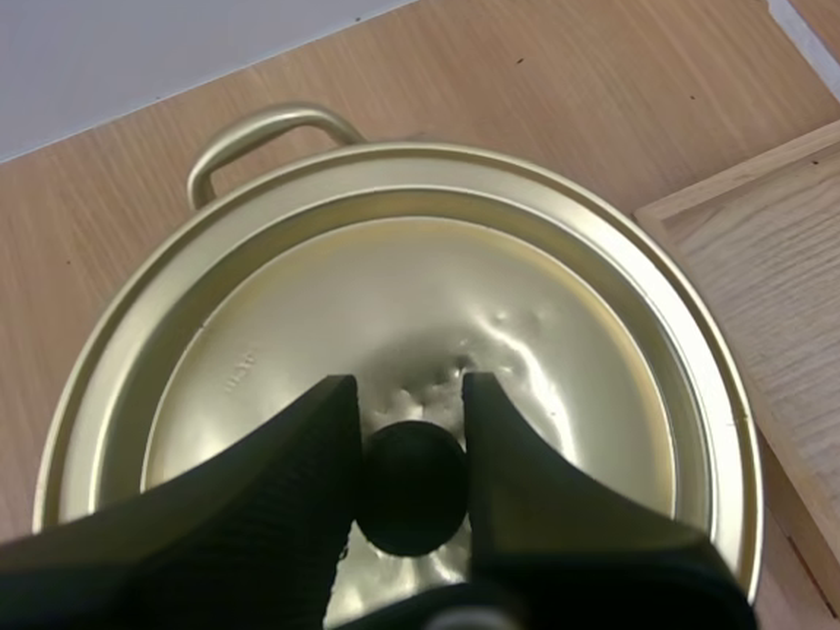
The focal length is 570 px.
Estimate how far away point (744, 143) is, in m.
0.255
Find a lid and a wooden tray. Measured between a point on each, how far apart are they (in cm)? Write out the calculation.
Lid: at (398, 265), depth: about 15.8 cm
Wooden tray: at (807, 243), depth: about 23.1 cm
Offset across the image: about 15.7 cm
Depth offset = 23.1 - 15.8 = 7.3 cm
Total distance = sqrt(offset across the image^2 + depth offset^2) = sqrt(15.7^2 + 7.3^2) = 17.3 cm
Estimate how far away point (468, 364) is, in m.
0.149
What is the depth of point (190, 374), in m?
0.152
